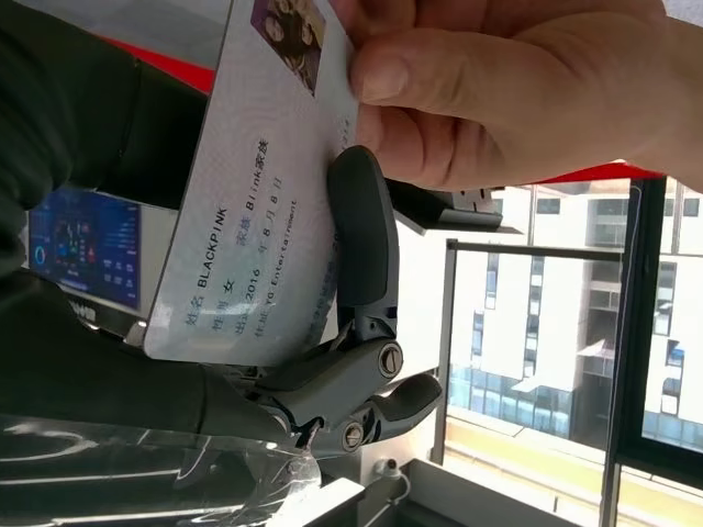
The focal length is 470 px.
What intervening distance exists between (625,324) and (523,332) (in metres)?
0.818

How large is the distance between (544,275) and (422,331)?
1.011 m

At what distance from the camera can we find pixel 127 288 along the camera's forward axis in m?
5.222

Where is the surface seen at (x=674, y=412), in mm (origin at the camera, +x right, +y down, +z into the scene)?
(2046, 942, 2938)

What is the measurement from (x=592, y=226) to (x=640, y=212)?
0.381m

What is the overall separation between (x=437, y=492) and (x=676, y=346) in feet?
6.465

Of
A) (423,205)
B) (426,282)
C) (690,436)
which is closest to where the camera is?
(423,205)

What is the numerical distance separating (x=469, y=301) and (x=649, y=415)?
4.859 feet

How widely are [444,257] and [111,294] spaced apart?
3.926 metres

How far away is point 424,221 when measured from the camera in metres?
1.033

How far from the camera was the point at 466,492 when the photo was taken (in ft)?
11.276

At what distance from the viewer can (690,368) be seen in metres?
2.890

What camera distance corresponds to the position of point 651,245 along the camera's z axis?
293.2 cm

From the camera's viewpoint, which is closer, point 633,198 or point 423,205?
point 423,205

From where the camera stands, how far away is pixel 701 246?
2876 millimetres

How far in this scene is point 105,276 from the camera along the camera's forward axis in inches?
221.36

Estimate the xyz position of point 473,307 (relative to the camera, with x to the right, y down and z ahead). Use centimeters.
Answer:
(101.5, 36.9, 390.7)

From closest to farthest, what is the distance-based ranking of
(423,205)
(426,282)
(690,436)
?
(423,205), (690,436), (426,282)

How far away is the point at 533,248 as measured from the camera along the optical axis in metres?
3.560

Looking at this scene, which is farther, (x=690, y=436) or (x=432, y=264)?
(x=432, y=264)

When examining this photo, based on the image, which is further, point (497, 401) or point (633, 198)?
point (497, 401)

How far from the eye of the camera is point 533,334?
3.609 meters

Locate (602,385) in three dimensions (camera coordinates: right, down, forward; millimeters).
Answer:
(1777, 868, 3306)
